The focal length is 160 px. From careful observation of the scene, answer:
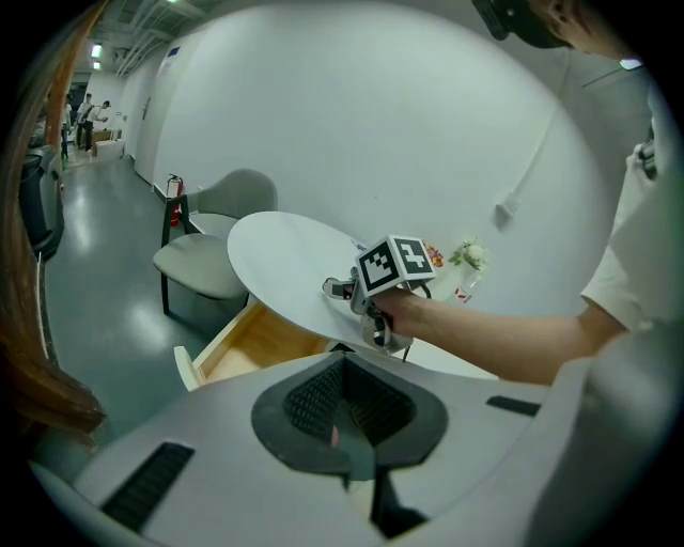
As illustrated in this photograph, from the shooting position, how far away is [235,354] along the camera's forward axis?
34.1 cm

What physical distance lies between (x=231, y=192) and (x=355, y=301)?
85.4 cm

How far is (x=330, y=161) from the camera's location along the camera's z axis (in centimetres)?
69.1

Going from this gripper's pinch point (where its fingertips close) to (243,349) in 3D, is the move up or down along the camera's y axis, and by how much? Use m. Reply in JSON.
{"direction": "down", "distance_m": 0.150}

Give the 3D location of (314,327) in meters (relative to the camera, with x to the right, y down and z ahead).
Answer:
(-0.047, 0.095, 0.269)

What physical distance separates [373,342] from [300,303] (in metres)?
0.147

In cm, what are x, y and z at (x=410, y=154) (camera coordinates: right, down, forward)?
(30.7, -52.9, 59.3)

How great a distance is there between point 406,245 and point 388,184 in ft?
1.991

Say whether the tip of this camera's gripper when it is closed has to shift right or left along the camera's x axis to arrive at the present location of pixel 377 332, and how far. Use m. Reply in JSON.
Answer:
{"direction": "right", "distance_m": 0.046}

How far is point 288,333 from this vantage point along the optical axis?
0.474m

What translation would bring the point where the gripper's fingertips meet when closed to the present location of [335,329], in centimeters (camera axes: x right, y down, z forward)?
(-2.1, 5.3, 17.9)

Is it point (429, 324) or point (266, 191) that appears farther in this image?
point (266, 191)

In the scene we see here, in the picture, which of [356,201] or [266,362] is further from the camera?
[356,201]

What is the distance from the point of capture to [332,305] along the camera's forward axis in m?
0.337

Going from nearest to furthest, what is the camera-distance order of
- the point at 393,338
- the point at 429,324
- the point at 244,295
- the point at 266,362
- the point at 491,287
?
1. the point at 429,324
2. the point at 393,338
3. the point at 266,362
4. the point at 244,295
5. the point at 491,287

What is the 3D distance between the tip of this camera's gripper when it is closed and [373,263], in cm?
12.6

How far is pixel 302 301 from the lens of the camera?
300 millimetres

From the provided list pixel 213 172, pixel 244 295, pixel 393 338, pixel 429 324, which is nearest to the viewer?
pixel 429 324

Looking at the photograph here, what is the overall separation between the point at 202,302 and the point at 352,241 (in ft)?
3.323

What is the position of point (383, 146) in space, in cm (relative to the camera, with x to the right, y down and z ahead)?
(18.6, -57.1, 61.1)

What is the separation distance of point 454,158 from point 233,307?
1509 mm

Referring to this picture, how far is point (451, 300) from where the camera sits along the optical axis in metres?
0.610

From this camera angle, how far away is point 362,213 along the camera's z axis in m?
0.745

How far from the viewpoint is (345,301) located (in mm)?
369

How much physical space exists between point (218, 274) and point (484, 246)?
4.031ft

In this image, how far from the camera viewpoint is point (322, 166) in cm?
70.7

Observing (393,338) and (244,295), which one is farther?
(244,295)
